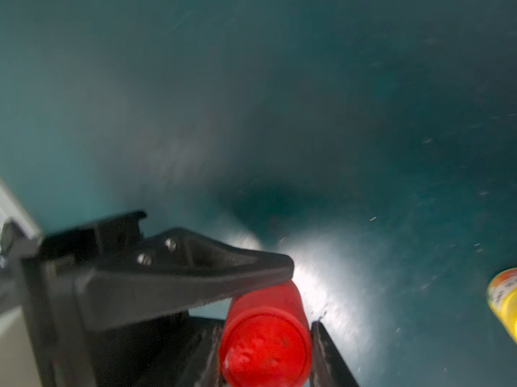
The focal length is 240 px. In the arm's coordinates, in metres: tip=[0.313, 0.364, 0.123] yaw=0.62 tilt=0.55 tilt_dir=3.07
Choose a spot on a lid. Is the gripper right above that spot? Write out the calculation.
Lid: at (264, 352)
Where the gripper would land: (261, 338)
Gap right in the image: about 0.007 m
Gap up in the image: about 0.005 m, ignoring height (the point only appears below the landing spot because of the viewpoint)
Image right, in the arm's axes = (cos(yaw), sin(yaw)) = (cos(0.62), sin(0.62)) = (0.814, 0.581)
Image up, in the arm's axes = (-sin(yaw), cos(yaw)) = (-0.581, 0.814)
Move = gap right * image right + gap up * image up = 0.007 * (0.814, 0.581) + 0.005 * (-0.581, 0.814) = (0.003, 0.008) m
New position = tip + move = (0.313, 0.364) + (0.003, 0.008) = (0.316, 0.372) m
Length of the move = sqrt(0.003^2 + 0.008^2) = 0.009 m
Lined up (within 0.02 m)? 0.009 < 0.02, so yes
